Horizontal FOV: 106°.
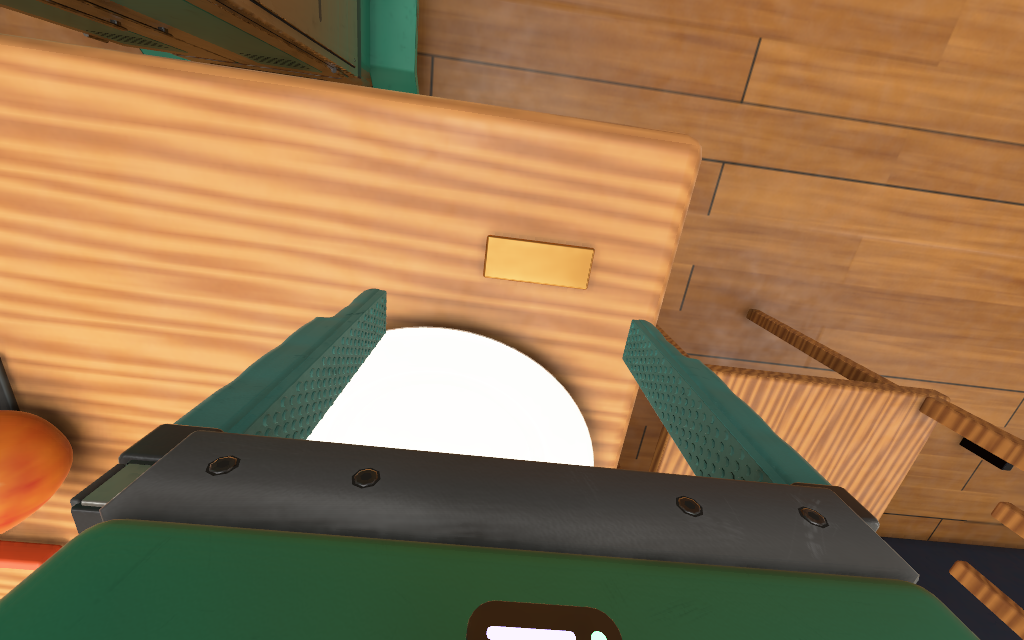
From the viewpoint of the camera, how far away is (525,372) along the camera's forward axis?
28.7 centimetres

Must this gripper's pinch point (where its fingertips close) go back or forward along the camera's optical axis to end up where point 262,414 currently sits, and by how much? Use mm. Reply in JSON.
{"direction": "back", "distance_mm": 111}

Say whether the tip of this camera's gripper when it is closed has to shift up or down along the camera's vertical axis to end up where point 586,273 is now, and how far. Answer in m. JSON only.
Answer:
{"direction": "up", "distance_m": 0.036}

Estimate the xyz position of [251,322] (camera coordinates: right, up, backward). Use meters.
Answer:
(-0.191, -0.002, -0.286)

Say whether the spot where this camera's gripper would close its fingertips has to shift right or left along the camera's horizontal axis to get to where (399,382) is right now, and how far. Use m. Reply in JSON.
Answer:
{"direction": "left", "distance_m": 0.084}

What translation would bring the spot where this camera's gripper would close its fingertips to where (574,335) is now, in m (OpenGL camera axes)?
(0.049, -0.009, -0.085)

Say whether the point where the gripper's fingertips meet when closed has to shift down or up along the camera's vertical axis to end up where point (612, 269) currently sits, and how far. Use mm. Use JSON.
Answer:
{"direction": "up", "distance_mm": 39}

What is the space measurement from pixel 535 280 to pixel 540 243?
0.026 meters

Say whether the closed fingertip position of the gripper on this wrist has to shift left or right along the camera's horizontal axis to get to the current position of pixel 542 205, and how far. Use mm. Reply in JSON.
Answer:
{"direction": "right", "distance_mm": 22}

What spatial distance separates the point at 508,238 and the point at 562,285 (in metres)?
0.050

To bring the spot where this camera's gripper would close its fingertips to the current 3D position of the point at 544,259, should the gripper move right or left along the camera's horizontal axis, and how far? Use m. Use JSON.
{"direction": "right", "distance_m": 0.024}

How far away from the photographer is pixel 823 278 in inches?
42.07

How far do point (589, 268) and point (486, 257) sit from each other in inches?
2.83

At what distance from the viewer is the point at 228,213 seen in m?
0.259

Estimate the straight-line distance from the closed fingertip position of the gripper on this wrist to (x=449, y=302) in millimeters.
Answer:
88

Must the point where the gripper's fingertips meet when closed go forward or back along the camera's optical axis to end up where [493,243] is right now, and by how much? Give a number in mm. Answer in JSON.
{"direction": "forward", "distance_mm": 56}

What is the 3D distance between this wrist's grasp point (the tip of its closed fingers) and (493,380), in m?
0.093

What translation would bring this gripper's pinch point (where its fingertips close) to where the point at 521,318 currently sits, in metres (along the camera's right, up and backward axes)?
(0.009, 0.004, -0.079)

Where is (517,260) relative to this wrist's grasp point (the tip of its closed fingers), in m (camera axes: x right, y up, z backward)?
(0.005, 0.044, -0.060)

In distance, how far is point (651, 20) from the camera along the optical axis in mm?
856
